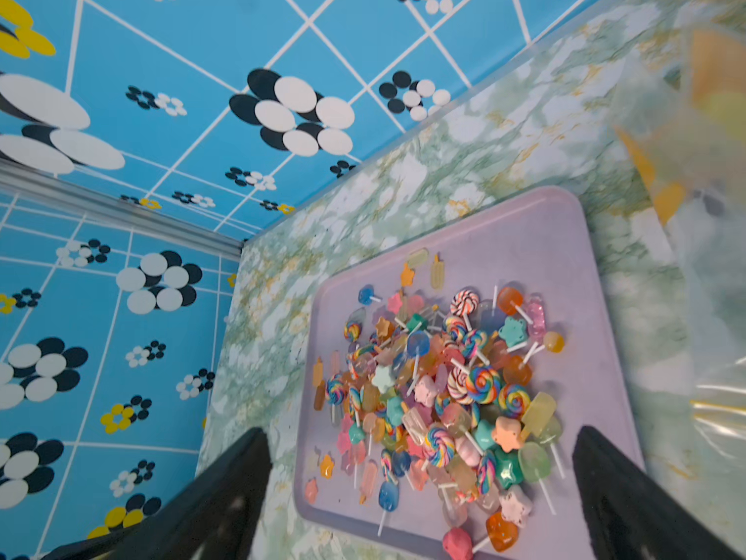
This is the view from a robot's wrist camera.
With respect to the gripper tips, the lateral displacement of the candies near <459, 393> is 36 millimetres to the right.
The Euclidean distance from the gripper fingertips to the tray near <536, 238> is 231 millimetres.
